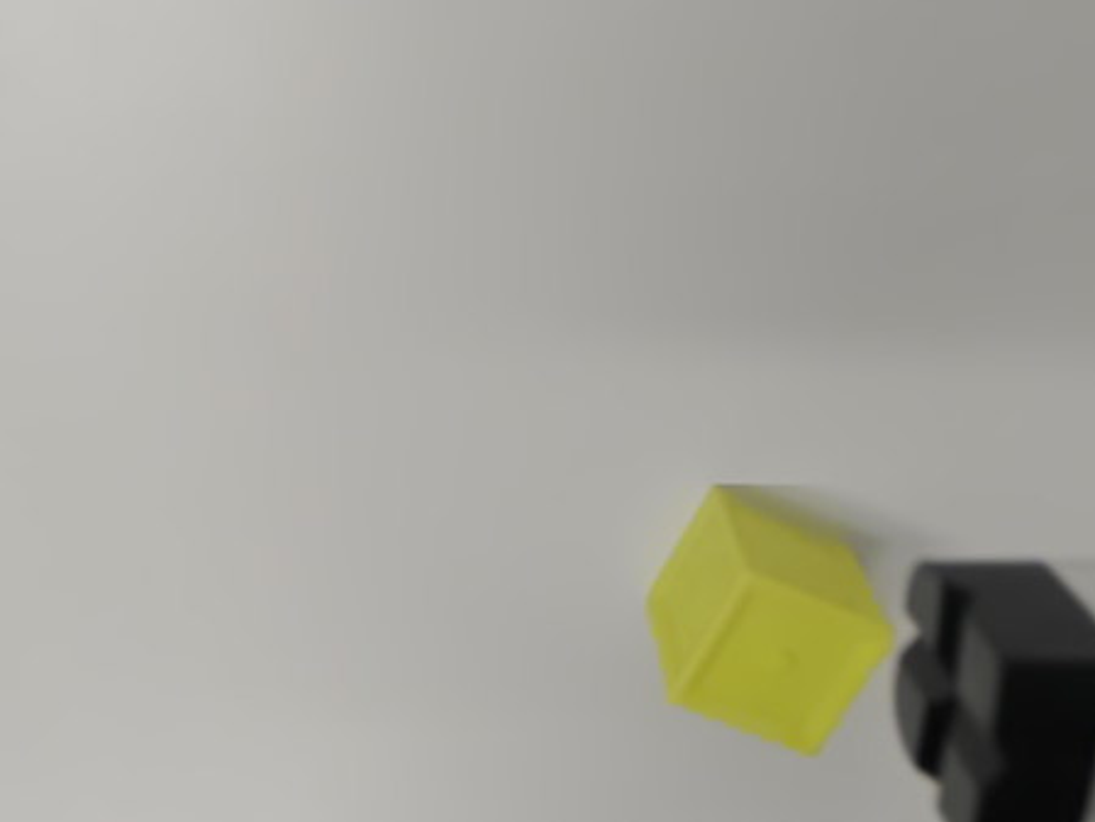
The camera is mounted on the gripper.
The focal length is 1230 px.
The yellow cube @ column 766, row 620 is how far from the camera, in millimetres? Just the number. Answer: 392
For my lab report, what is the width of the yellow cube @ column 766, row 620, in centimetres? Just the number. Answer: 7.4
